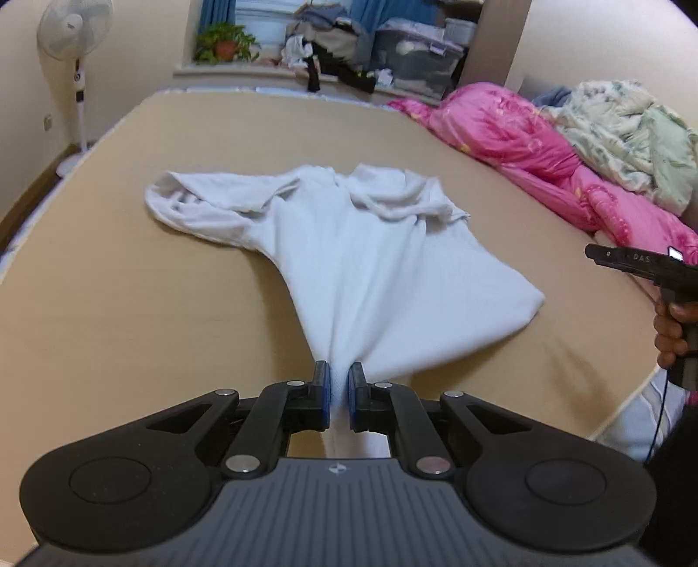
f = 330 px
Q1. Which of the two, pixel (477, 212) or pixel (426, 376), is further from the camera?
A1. Pixel (477, 212).

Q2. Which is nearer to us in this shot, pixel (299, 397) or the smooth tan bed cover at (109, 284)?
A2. Pixel (299, 397).

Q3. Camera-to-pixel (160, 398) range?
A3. 24.0 cm.

